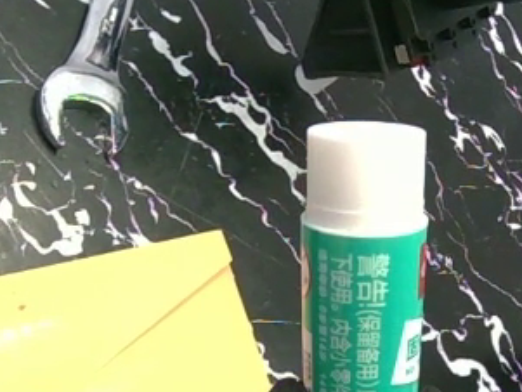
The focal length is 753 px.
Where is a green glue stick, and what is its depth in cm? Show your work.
Pixel: (361, 333)
Edges: (305, 345), (420, 345)
Span in the image = 420 − 305 = 115 px
Actual span ≈ 1.8 cm
Distance = focal length × actual span ÷ span in the image = 753 × 1.8 ÷ 115 = 11.8 cm
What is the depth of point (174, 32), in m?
0.40
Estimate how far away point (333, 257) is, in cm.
10.8
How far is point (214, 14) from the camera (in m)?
0.42
